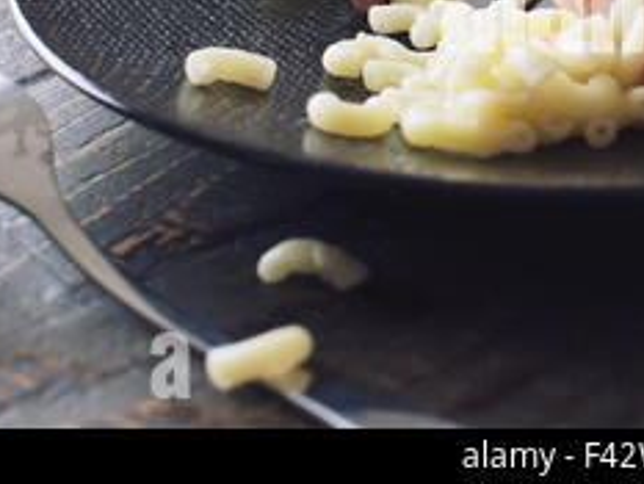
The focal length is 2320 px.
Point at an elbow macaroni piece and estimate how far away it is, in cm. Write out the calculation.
Position in the image: (310, 264)
Edges: (258, 258), (368, 272)
Apparent span = √((368 − 258)² + (272 − 258)²) = 111 px
Actual span ≈ 2.4 cm
Depth = focal length × actual span ÷ apparent span = 2320 × 2.4 ÷ 111 = 50.2 cm
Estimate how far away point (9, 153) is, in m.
0.524
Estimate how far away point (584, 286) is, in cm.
49.3
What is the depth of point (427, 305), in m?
0.489
